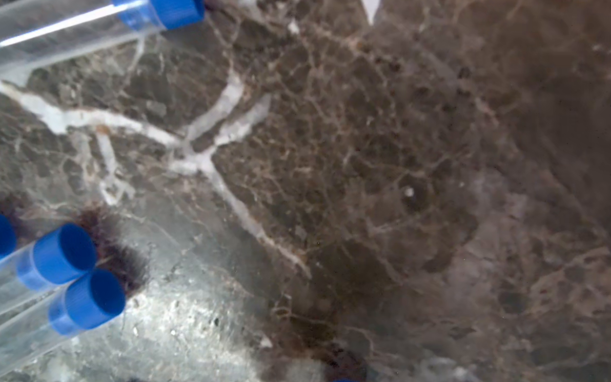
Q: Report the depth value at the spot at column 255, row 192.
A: Roughly 4.0 inches
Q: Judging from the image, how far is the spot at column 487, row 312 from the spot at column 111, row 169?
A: Roughly 4.7 inches
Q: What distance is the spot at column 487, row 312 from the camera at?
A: Roughly 4.3 inches
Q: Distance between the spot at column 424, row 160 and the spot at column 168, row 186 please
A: Roughly 2.9 inches
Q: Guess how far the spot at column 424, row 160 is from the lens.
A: Roughly 4.0 inches
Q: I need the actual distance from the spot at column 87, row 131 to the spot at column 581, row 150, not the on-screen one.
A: Roughly 5.4 inches
